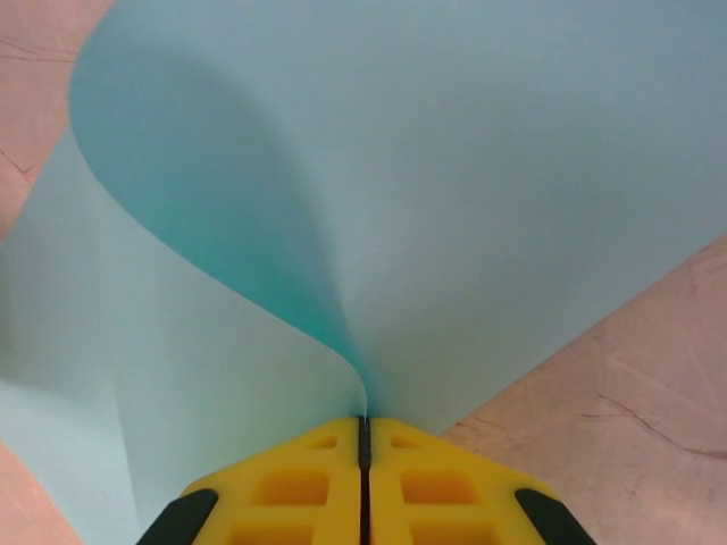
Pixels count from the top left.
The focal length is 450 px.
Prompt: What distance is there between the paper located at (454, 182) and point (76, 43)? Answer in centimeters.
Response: about 7.8 cm

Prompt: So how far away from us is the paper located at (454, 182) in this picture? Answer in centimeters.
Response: about 7.7 cm

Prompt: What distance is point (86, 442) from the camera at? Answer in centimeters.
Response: about 11.5 cm

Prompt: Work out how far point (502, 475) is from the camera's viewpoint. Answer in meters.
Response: about 0.066 m

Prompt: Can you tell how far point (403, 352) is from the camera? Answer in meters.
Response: about 0.087 m

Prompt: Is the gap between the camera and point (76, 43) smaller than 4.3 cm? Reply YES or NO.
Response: NO

